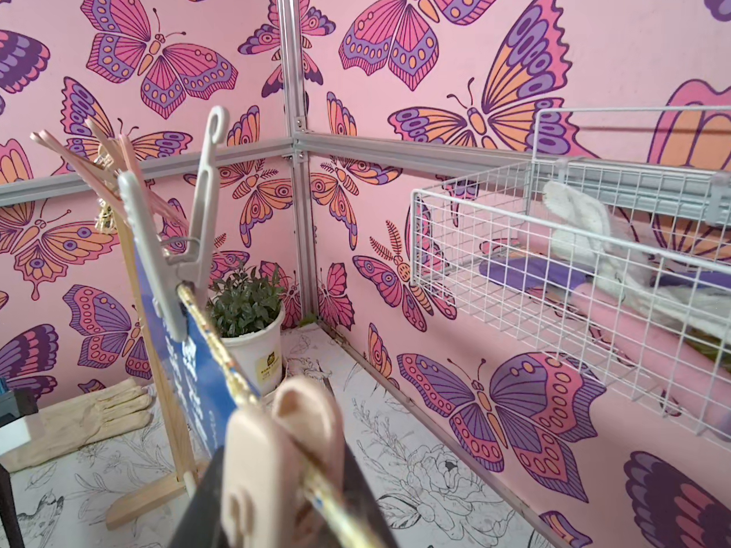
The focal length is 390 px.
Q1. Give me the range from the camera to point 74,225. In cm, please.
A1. ~61 centimeters

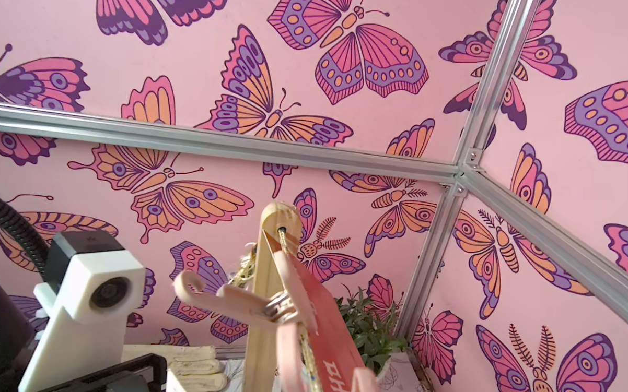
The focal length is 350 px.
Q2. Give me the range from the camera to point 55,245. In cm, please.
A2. ~19 centimeters

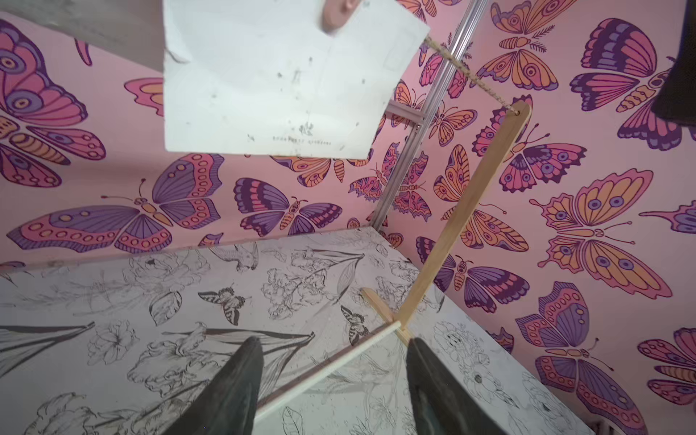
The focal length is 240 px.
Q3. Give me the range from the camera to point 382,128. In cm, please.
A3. ~74 centimeters

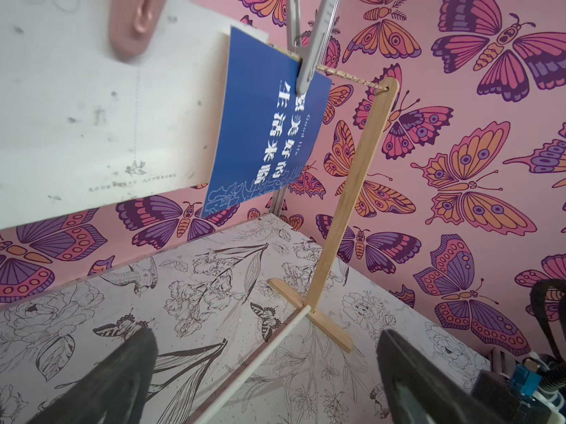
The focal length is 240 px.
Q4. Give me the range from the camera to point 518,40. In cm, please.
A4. ~50 centimeters

